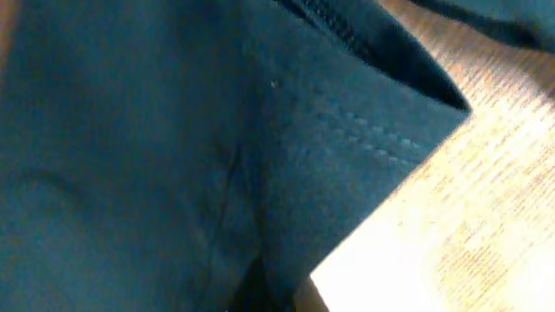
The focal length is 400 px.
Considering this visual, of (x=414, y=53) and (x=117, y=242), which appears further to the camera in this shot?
(x=117, y=242)

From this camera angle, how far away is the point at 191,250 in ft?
0.547

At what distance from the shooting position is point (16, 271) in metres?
0.192

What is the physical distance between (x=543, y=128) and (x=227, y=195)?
106 mm

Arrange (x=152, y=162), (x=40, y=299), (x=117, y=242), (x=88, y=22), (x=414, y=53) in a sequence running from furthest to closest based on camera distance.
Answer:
(x=40, y=299), (x=117, y=242), (x=152, y=162), (x=88, y=22), (x=414, y=53)

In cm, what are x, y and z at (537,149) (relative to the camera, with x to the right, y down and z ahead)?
(8.2, -0.2, 12.7)

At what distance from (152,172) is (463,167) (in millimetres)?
111

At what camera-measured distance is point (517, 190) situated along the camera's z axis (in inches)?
5.31

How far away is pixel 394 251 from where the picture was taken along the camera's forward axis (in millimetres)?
156

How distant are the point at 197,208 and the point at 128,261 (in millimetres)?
48

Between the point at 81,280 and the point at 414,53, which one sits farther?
the point at 81,280

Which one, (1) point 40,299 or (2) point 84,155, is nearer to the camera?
(2) point 84,155

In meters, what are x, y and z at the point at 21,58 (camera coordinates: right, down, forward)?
(-0.089, -0.034, 0.137)

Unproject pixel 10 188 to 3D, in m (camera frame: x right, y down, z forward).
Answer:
(-0.112, 0.014, 0.168)

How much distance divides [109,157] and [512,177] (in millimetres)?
143

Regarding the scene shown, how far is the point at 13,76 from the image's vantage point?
14.1cm

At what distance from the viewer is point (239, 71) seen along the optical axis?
0.120 meters

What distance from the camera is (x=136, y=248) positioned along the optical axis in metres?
0.173

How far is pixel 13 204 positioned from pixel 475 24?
0.618 feet

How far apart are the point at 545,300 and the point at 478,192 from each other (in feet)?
0.190

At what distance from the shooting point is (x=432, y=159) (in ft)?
0.439

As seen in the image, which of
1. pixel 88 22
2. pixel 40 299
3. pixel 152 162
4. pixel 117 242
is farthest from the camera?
pixel 40 299

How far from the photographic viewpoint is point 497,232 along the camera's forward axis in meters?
0.144
